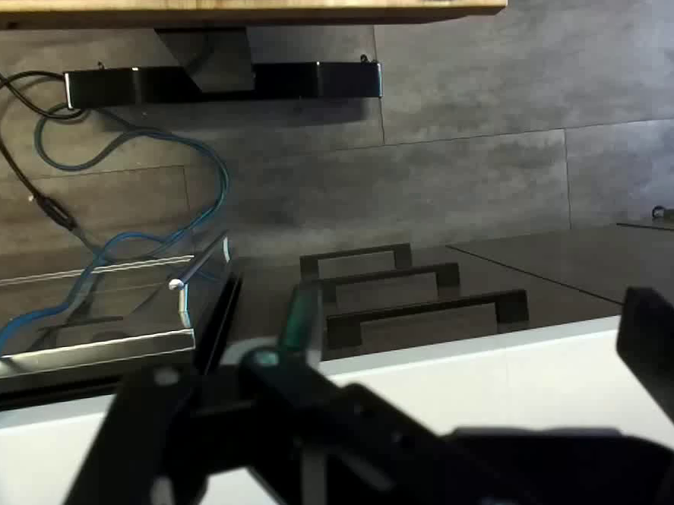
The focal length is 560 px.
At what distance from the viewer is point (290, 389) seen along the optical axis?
4.16 inches

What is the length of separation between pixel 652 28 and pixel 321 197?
29.51 inches

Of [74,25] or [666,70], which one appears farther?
[666,70]

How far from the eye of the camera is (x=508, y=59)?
1.068m

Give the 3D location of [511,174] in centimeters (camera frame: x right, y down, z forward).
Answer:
(34.8, -15.6, 109.2)

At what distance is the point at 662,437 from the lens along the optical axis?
0.500 m

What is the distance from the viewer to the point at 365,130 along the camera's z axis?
1.050 metres

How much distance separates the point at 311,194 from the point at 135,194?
0.307m

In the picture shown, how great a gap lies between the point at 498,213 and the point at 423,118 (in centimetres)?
24.1

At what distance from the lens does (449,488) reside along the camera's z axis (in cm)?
7.2

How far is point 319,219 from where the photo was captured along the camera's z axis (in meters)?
1.057

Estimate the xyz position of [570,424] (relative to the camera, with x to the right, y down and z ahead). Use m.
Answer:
(0.208, 0.153, 0.487)

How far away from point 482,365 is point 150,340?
286mm

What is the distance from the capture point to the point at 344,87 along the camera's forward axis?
95.7 centimetres

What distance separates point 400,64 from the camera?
104.2cm

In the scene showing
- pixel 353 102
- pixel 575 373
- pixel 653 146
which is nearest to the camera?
pixel 575 373

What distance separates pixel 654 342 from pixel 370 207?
3.076 feet

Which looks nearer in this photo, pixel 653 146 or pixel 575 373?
pixel 575 373

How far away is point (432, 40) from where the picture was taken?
1.045 meters

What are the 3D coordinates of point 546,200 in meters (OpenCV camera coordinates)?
(0.423, -0.106, 1.104)

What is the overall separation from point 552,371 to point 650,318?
366 millimetres

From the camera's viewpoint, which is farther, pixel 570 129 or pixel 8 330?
pixel 570 129

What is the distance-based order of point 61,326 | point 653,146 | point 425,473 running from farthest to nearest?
point 653,146
point 61,326
point 425,473
